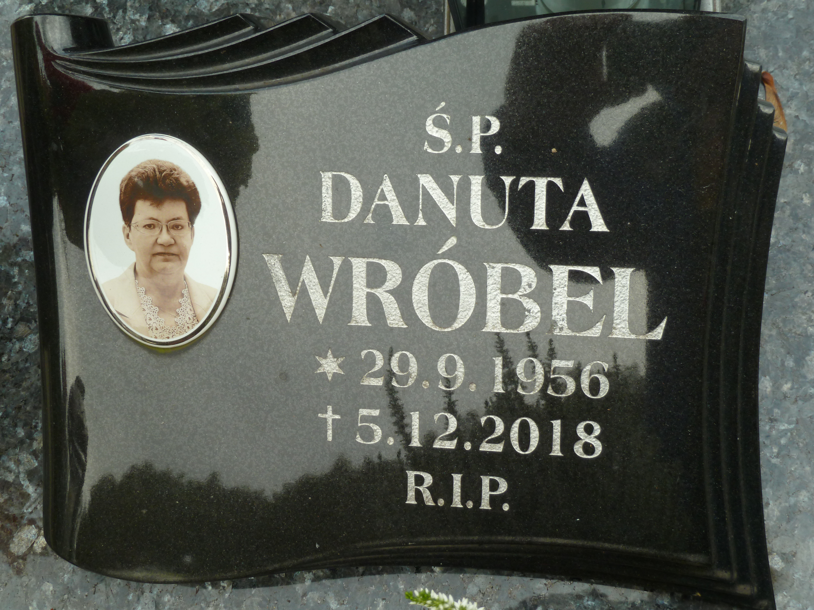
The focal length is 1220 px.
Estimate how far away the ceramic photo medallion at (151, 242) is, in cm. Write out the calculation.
Endpoints: (163, 135), (163, 349)
Physical size ~ 11.8 cm
Apparent size = 349 - 135 = 214 px
Distance from the camera = focal length * physical size / apparent size = 1220 * 11.8 / 214 = 67.3 cm
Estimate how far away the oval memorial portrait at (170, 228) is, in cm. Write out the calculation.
Endpoints: (160, 134), (160, 349)
Physical size ~ 11.8 cm
Apparent size = 349 - 134 = 215 px
Distance from the camera = focal length * physical size / apparent size = 1220 * 11.8 / 215 = 67.0 cm
